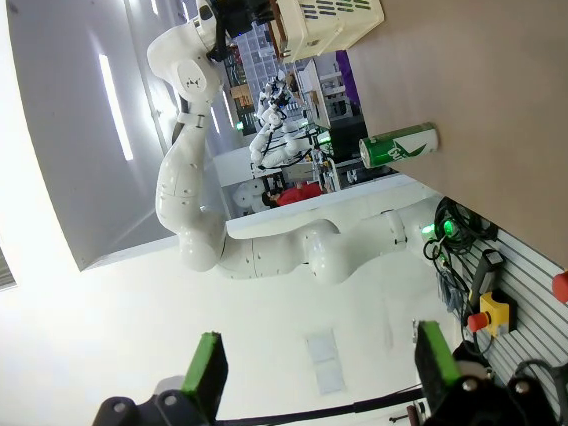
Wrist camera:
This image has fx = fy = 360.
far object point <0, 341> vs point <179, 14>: point <179, 14>
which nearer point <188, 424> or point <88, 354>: point <188, 424>
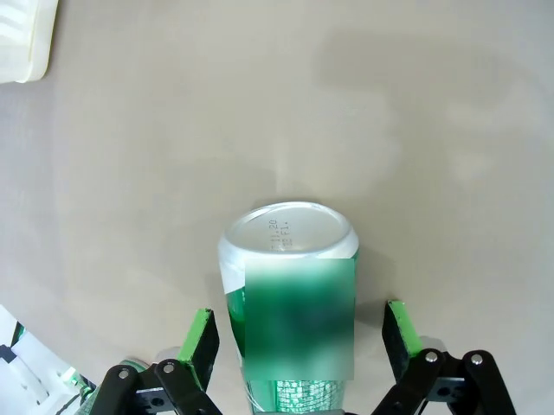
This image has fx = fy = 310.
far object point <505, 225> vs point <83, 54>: point <83, 54>
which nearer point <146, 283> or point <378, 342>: point <378, 342>
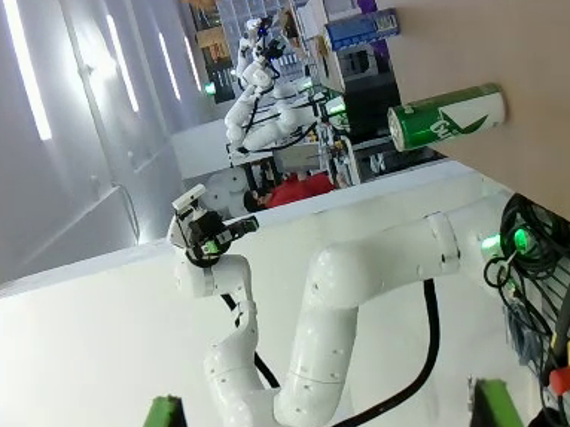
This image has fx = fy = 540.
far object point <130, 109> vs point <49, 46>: point <130, 109>
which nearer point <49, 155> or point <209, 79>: point <49, 155>
